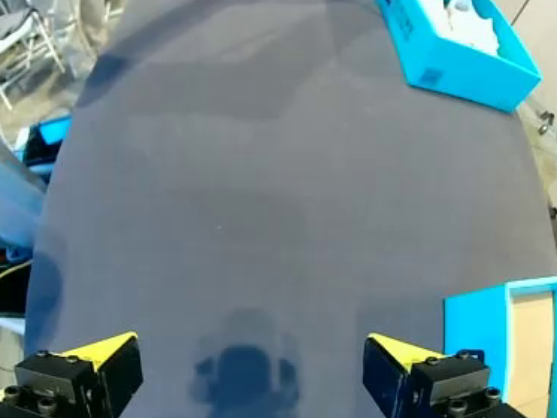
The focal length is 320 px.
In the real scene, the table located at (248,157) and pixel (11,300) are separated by 0.918 metres, point to point.
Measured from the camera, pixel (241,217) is 0.439 metres away.
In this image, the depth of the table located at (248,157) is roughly 0.472 metres.
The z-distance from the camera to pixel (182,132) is 0.481 metres.
